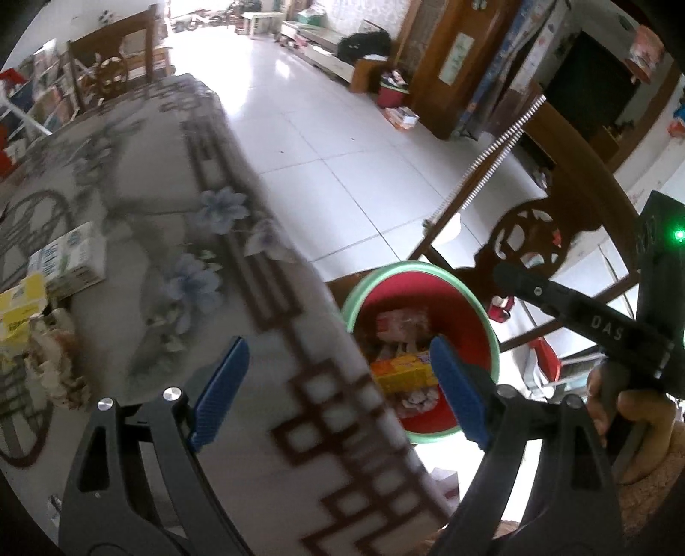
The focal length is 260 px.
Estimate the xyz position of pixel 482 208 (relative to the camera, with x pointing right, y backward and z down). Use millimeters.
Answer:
(991, -1623, -422)

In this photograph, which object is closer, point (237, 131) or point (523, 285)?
point (523, 285)

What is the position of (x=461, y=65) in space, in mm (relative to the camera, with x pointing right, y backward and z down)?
(918, -1393, -1537)

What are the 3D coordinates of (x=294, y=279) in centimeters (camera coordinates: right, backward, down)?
(-4.1, -23.5, 1.0)

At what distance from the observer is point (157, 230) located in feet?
0.732

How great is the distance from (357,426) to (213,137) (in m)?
0.385

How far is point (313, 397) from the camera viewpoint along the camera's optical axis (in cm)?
18.7

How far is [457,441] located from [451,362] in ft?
3.549

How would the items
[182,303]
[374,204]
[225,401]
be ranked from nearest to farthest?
[225,401] < [182,303] < [374,204]

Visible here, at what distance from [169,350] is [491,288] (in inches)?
23.76

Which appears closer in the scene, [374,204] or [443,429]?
[443,429]

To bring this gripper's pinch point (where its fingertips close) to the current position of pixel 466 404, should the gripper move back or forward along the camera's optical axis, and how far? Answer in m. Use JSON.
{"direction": "back", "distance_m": 0.056}

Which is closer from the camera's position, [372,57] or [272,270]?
[272,270]

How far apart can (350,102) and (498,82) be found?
1321mm

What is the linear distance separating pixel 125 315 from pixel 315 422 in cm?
19.2

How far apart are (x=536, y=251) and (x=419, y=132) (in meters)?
1.864

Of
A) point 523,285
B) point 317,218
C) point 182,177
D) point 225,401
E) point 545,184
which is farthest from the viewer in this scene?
point 545,184

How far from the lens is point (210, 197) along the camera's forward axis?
0.256m

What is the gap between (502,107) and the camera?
6.399 ft

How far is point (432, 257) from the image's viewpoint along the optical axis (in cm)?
64.7

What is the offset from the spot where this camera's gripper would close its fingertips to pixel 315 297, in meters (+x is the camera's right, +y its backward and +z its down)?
(-0.022, -0.103, -0.008)

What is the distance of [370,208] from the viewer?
1.343 metres

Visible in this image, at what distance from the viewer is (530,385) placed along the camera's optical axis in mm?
1017

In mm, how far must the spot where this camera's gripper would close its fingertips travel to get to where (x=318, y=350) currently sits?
85

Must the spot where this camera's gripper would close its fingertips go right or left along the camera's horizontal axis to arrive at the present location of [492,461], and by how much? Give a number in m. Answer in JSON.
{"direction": "right", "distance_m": 0.038}

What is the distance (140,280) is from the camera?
196 mm

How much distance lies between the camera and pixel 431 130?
1.958 metres
